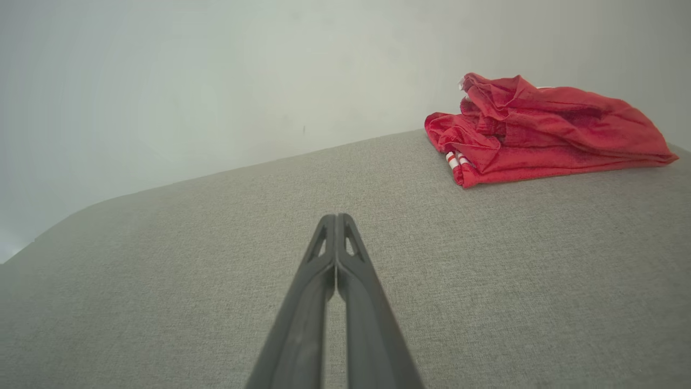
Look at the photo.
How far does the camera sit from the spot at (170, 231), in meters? 0.335 meters
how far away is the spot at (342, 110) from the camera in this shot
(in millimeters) 602 millimeters
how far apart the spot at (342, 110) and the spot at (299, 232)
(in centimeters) 41.5 centimeters
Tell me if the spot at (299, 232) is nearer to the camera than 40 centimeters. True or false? True
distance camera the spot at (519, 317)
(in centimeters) 16.8 centimeters
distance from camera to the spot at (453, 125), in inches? 14.3 inches
